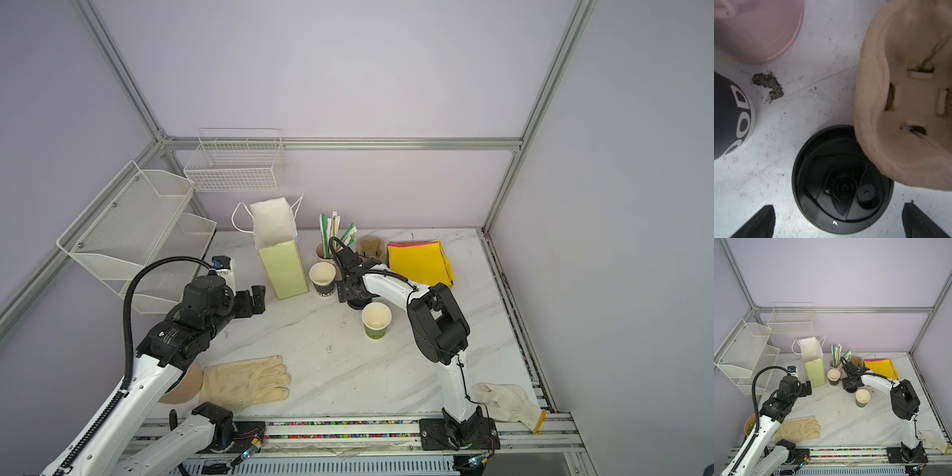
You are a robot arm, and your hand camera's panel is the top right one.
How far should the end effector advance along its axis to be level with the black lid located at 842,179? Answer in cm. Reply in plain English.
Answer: The forward distance from the fingertips along the tool axis to the black lid located at 842,179 is 2.3 cm.
